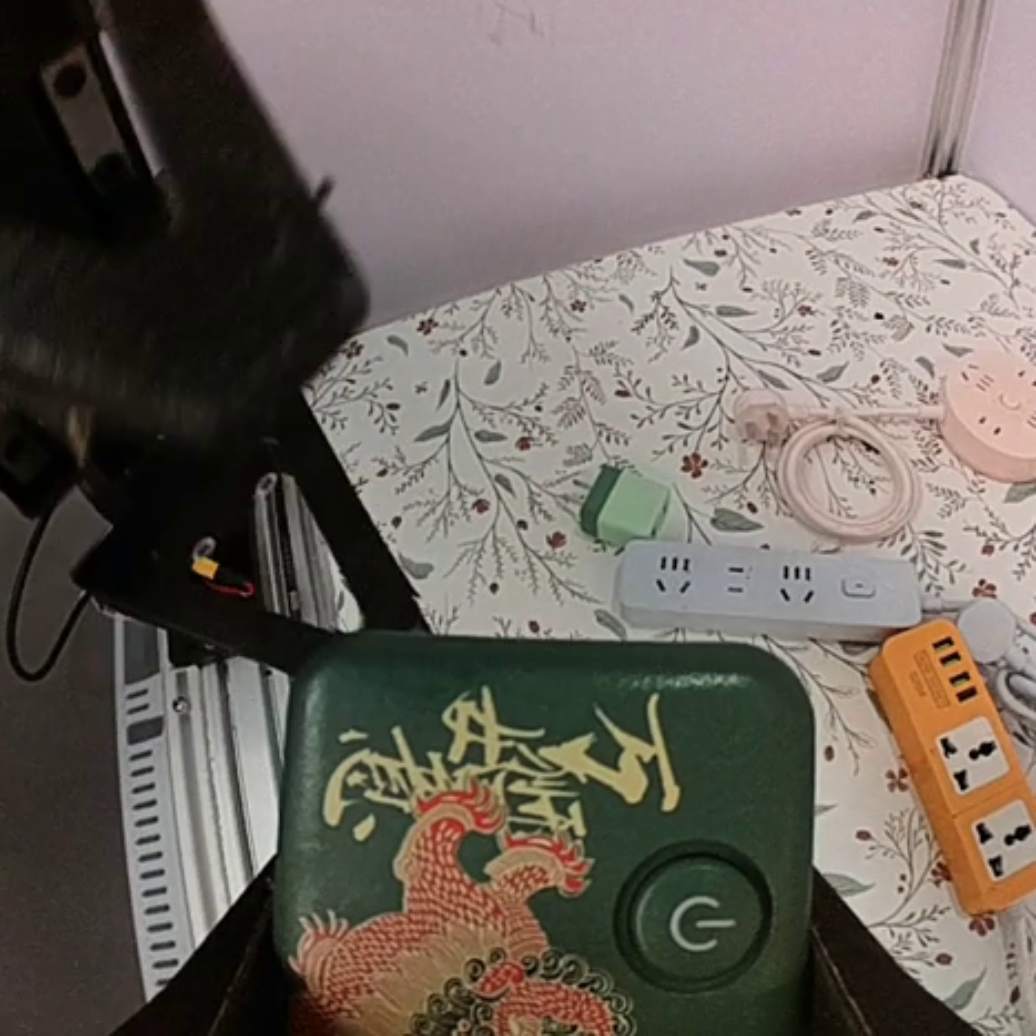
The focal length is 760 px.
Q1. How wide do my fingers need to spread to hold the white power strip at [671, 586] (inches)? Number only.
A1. 1.8

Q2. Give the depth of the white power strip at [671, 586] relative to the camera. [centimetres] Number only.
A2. 41.2

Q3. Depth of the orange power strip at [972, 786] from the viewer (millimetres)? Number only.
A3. 317

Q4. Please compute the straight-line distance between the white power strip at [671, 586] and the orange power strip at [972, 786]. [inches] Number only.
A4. 7.8

